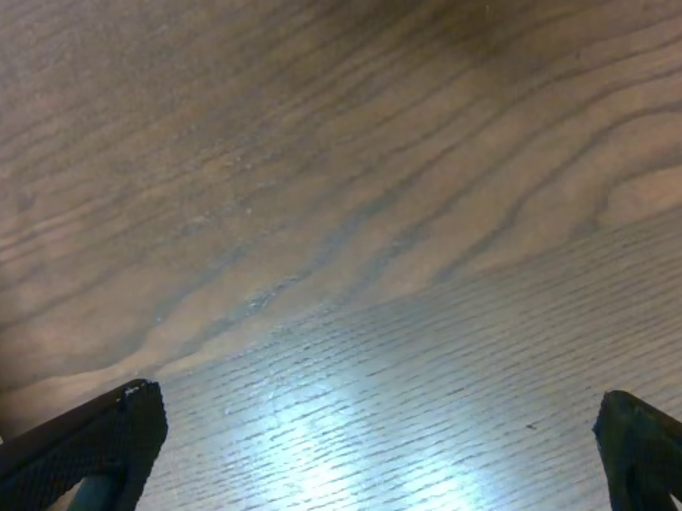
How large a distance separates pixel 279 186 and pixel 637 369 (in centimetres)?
18.7

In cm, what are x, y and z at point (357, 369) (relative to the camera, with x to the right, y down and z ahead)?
(0.8, 5.5, 22.1)

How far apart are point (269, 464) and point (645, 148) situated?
0.231 m

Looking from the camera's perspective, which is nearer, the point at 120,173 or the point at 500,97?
the point at 500,97

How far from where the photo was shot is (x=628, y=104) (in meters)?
0.187

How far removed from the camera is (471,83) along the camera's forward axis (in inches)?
7.68

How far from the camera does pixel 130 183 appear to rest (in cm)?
22.1

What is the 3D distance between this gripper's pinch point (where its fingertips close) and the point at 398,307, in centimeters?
12.2

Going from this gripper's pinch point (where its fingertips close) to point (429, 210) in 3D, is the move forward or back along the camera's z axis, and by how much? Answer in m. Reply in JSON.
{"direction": "forward", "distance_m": 0.111}

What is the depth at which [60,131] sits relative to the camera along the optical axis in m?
0.222

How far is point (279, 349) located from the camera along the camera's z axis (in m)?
0.225

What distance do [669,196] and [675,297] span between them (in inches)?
1.81

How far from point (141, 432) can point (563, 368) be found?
18.5 cm

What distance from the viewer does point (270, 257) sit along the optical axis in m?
0.218

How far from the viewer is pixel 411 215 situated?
0.207m

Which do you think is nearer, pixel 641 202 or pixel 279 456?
pixel 641 202

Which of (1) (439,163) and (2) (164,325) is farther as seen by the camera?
(2) (164,325)

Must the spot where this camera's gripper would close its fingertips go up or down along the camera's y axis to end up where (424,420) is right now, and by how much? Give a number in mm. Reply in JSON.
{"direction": "down", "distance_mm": 46}

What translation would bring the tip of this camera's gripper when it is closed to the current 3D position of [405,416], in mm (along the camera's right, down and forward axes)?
(24, 44, 127)

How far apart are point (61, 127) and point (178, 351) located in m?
0.118

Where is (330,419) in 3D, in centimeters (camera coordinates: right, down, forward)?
(-0.5, 8.0, 22.7)

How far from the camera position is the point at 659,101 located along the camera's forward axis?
186mm

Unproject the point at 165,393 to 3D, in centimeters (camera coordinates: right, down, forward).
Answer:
(-8.7, 6.9, 23.6)

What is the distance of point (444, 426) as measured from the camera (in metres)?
0.220

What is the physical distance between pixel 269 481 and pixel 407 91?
20.1 cm
